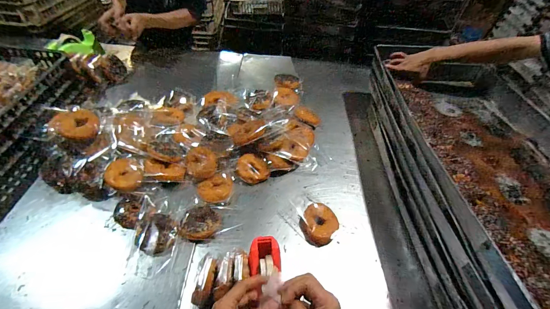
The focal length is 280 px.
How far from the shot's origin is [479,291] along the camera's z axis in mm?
500

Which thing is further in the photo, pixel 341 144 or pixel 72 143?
pixel 341 144

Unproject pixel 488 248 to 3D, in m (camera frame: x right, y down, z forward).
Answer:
(0.371, 0.163, 0.475)

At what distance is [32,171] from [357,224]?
3.159ft

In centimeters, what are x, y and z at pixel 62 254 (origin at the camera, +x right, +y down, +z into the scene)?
(-50.1, 23.6, 67.0)

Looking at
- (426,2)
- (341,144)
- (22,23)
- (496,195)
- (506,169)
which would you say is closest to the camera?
(496,195)

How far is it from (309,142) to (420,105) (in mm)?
349

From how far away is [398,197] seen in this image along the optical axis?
2.578 ft

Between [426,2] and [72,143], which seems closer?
[72,143]

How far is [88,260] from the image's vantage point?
25.99 inches

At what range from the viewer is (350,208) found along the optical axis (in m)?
0.783

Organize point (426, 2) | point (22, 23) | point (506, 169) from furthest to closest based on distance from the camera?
point (22, 23) > point (426, 2) > point (506, 169)

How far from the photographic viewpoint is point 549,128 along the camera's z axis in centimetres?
80.5

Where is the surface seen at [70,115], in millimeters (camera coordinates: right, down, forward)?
(-542, -105, 750)

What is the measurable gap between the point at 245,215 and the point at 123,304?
12.92 inches

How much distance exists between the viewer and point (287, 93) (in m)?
1.057

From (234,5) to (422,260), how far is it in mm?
1694

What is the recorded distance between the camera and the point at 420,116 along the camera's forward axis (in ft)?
2.526

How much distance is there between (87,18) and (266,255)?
73.09 inches

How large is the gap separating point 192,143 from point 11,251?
0.500 m

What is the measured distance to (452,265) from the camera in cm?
56.7

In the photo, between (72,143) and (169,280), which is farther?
(72,143)

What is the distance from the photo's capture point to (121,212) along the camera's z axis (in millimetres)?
717
